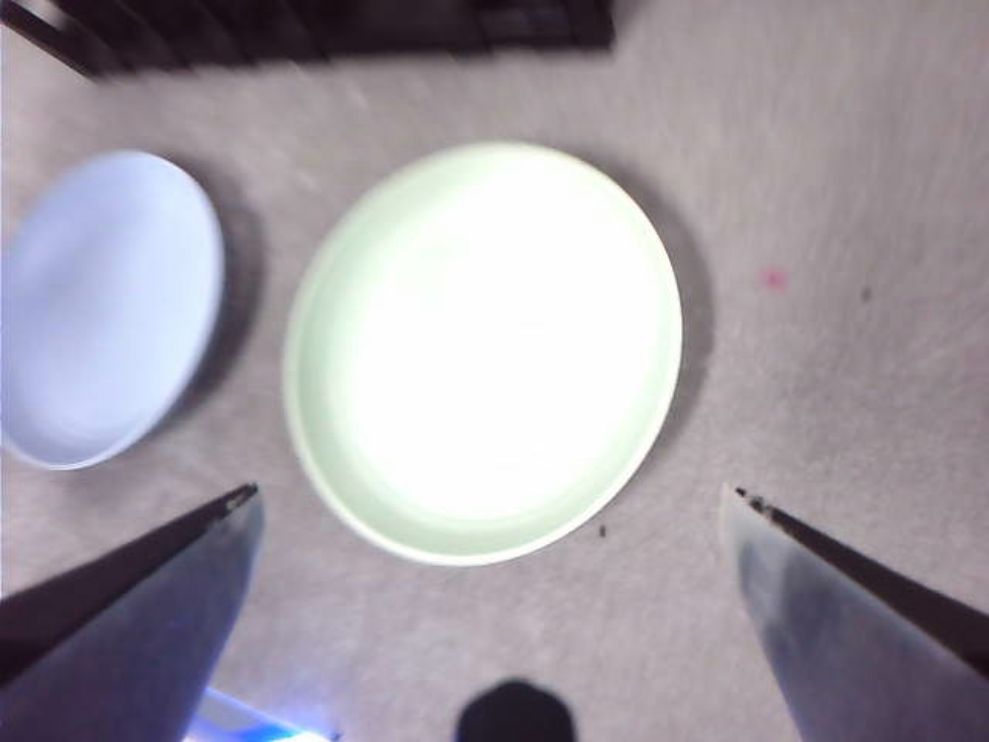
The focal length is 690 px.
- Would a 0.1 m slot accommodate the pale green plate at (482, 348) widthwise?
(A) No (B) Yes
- (A)
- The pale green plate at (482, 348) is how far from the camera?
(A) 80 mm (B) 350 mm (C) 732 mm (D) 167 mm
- (B)
